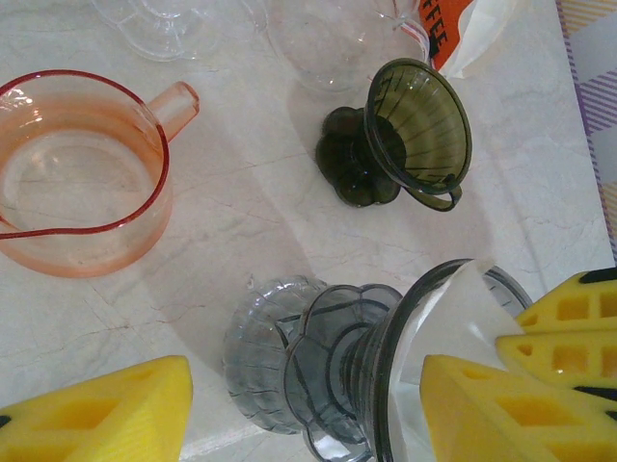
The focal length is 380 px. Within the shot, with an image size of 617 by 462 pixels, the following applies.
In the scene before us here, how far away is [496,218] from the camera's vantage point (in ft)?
1.454

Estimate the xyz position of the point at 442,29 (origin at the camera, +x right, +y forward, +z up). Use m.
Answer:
(0.149, 0.402, 0.218)

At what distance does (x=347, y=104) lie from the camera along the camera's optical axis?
1.167ft

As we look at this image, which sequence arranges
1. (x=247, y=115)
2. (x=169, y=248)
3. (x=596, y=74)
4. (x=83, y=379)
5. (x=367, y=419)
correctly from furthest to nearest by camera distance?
(x=596, y=74)
(x=247, y=115)
(x=169, y=248)
(x=83, y=379)
(x=367, y=419)

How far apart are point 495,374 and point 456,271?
0.221ft

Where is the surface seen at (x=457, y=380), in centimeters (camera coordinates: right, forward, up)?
(3.0, 7.4, -2.9)

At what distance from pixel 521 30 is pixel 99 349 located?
648mm

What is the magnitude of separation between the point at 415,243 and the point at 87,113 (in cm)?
29.4

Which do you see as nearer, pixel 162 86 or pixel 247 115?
pixel 162 86

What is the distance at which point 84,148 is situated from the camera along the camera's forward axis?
0.242m

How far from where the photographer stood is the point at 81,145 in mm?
241

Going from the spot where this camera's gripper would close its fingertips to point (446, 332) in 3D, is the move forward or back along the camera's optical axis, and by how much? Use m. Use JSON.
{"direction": "forward", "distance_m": 0.040}

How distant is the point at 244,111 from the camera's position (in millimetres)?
302

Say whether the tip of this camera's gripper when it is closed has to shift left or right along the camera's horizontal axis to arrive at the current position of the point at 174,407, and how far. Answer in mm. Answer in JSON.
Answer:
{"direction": "left", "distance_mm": 29}

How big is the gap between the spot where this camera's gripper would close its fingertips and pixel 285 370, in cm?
9.4

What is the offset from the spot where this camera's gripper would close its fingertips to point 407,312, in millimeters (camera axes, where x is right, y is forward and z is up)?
(34, 35, 8)

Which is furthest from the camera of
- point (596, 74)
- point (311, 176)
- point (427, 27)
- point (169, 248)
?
point (596, 74)

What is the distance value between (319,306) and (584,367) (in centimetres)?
10.9

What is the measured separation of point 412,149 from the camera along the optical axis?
13.24 inches

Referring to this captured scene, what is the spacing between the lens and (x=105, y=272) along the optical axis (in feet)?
0.772

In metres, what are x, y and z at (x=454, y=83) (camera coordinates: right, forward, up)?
(0.179, 0.442, 0.176)

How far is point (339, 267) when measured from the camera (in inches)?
12.79

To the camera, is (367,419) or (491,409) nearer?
(491,409)

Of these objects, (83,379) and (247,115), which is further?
(247,115)

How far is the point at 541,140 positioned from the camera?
1.710ft

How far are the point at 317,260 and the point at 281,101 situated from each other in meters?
0.138

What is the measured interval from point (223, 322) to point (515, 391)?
22.4 cm
